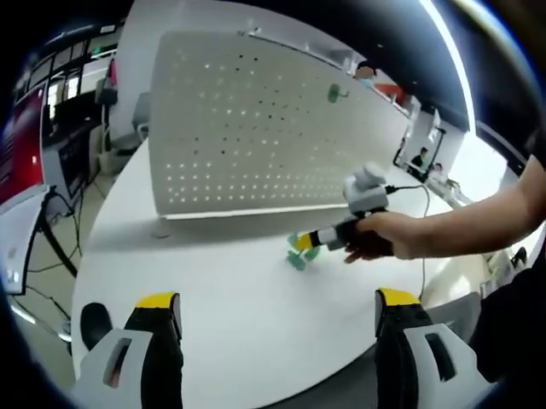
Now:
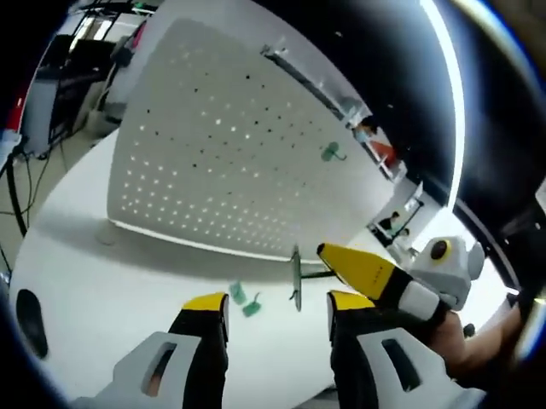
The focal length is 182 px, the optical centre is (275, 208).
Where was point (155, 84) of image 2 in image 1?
[165, 102]
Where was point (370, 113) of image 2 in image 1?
[364, 59]
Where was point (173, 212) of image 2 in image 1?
[218, 197]
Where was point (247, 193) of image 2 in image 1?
[275, 160]
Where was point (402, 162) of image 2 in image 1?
[412, 97]
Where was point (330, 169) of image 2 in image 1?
[342, 117]
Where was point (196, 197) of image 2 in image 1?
[233, 178]
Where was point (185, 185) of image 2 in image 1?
[220, 171]
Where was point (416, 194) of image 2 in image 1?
[435, 123]
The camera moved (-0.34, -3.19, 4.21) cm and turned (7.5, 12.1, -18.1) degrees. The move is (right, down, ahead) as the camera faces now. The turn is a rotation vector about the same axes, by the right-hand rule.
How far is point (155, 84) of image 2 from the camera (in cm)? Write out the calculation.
Same point in image 1: (165, 102)
Lens distortion: too large to triangulate
Depth by eye ≈ 15.5 cm
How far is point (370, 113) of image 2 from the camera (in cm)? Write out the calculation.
Same point in image 1: (364, 59)
Lens distortion: too large to triangulate
Depth by eye ≈ 308.8 cm
